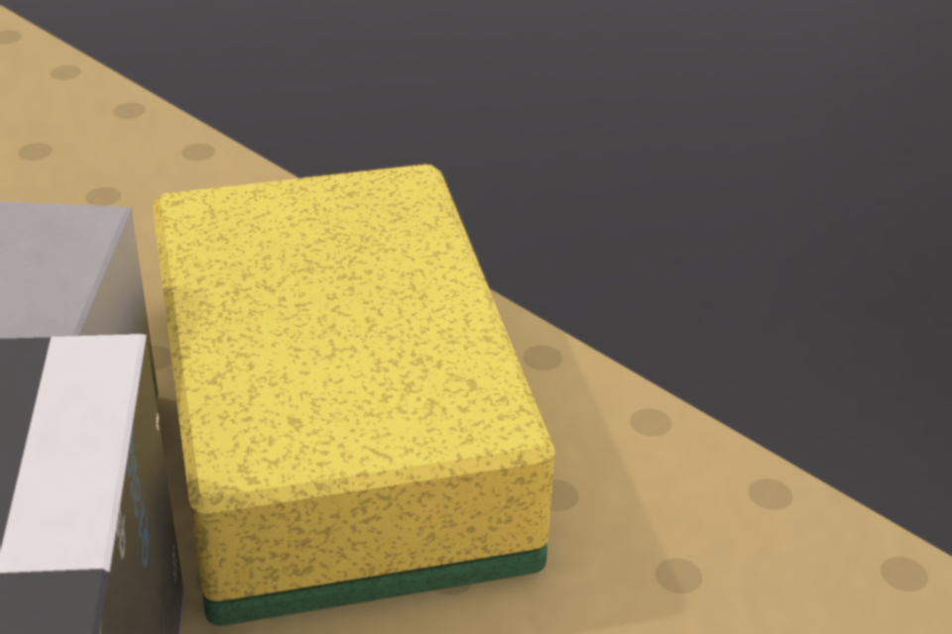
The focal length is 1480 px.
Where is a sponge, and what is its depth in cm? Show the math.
Pixel: (345, 395)
Endpoints: (179, 411), (521, 368)
Span in the image = √((521 − 179)² + (411 − 368)²) = 345 px
Actual span ≈ 6.6 cm
Distance from the camera = focal length × actual span ÷ span in the image = 1480 × 6.6 ÷ 345 = 28.3 cm
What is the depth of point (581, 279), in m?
1.94
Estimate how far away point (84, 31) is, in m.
2.45
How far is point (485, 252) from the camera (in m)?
1.98
